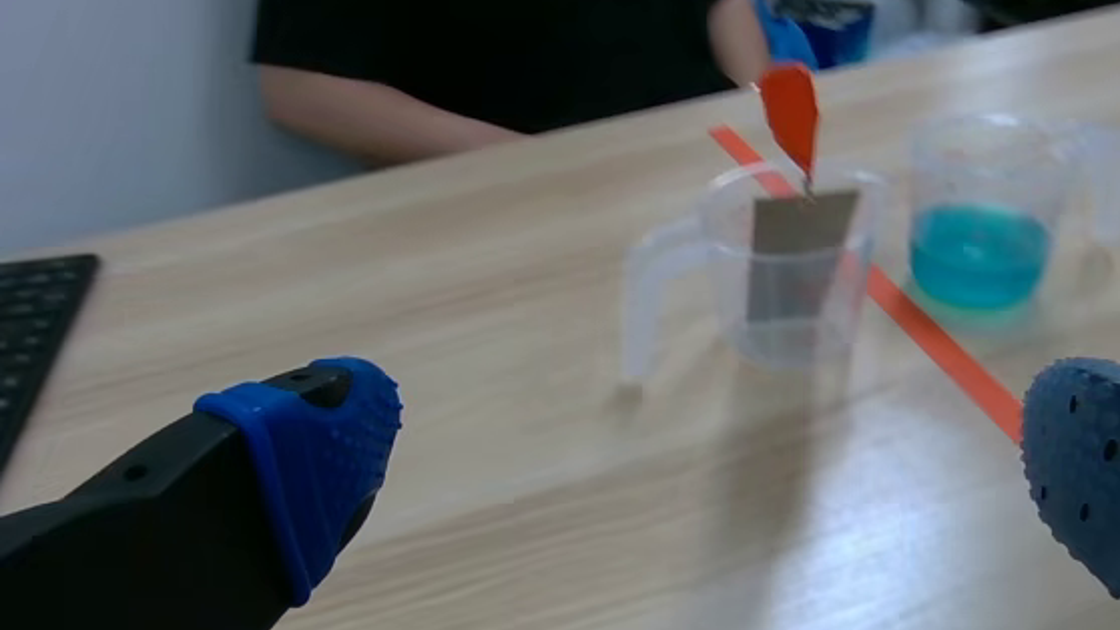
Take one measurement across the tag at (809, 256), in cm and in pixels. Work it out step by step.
Real span: about 3.9 cm
Opposite edges: (755, 253), (839, 259)
Apparent span = sqrt((839 - 755)^2 + (259 - 253)^2) = 84 px
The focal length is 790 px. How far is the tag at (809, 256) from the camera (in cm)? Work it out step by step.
Distance from the camera = focal length * real span / apparent span = 790 * 3.9 / 84 = 36.7 cm
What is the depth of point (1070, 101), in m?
0.651
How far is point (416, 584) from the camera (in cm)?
34.6
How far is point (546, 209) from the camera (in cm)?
58.5
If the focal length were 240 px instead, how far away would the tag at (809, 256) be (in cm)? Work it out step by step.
Distance from the camera = focal length * real span / apparent span = 240 * 3.9 / 84 = 11.1 cm
